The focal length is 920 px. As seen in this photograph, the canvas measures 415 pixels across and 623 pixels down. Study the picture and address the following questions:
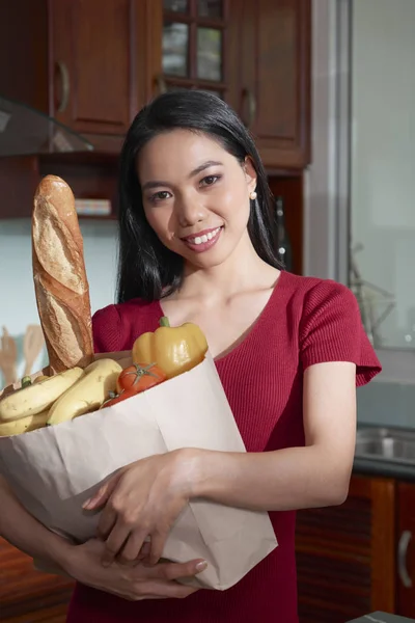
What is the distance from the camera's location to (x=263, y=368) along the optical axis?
125cm

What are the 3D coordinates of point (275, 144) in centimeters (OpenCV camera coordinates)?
(23, -56, 311)

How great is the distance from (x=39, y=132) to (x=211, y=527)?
5.02 feet

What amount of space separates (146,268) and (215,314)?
5.7 inches

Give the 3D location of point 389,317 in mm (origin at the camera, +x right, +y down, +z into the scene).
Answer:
(631, 20, 3180)

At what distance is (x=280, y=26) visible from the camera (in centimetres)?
315

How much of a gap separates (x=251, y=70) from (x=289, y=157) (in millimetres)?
323

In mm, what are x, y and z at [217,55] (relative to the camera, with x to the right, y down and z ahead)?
(32, -833, 2990)

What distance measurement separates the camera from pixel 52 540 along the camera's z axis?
1136mm

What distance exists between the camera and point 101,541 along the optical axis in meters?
1.09

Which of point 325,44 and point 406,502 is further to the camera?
point 325,44

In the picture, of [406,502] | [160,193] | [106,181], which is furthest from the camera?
[106,181]

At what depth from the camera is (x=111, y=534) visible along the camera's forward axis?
1021 millimetres

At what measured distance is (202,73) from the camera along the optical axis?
2.95 m

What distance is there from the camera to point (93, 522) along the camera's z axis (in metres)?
1.06

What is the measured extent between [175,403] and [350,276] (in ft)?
7.58

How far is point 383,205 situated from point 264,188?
6.13 feet

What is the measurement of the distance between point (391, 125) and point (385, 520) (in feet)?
4.68

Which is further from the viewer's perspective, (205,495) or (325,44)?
(325,44)

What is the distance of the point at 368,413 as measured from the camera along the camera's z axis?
3.09 metres

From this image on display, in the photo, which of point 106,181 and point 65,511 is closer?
point 65,511

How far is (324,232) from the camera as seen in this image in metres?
3.29

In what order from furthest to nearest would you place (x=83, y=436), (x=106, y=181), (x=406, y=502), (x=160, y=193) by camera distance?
(x=106, y=181) > (x=406, y=502) > (x=160, y=193) > (x=83, y=436)
